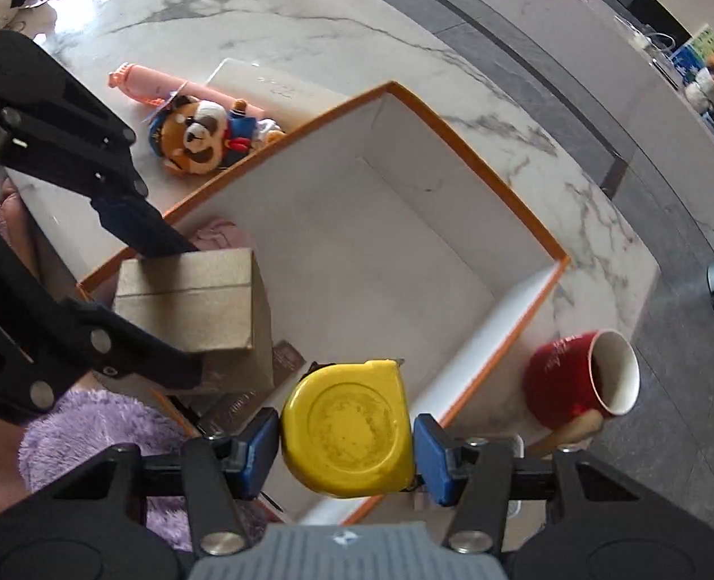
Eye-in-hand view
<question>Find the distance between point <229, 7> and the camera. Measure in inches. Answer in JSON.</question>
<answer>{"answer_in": 19.2}</answer>
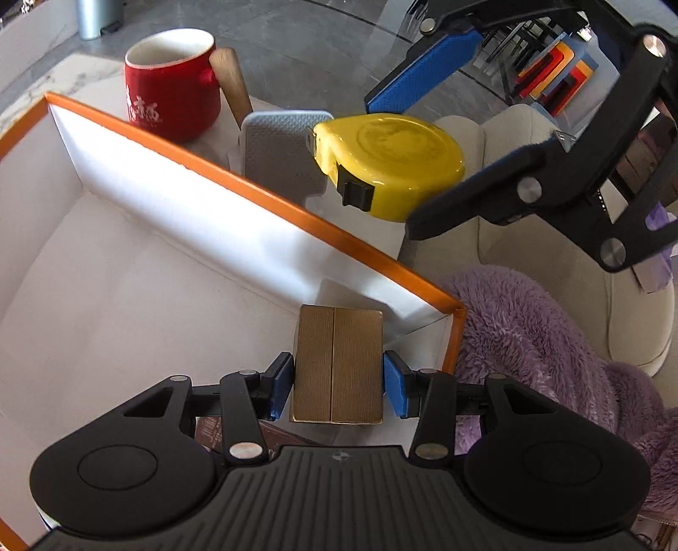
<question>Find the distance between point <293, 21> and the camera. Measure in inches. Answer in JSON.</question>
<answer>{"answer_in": 47.5}</answer>
